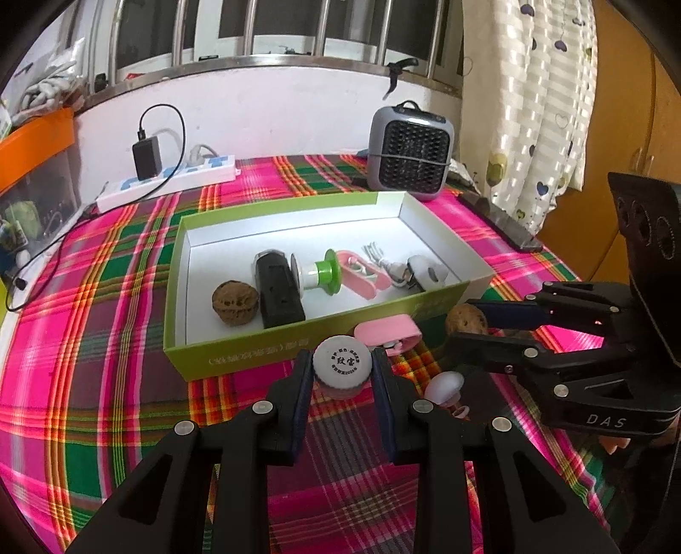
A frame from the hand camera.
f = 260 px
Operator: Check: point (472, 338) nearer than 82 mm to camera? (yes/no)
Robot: no
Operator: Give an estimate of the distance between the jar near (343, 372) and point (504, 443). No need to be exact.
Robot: 72 mm
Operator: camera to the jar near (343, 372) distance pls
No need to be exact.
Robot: 110 mm
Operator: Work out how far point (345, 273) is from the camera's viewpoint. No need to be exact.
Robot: 201 mm
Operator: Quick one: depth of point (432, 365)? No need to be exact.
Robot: 164 mm
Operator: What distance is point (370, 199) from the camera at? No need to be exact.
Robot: 271 mm
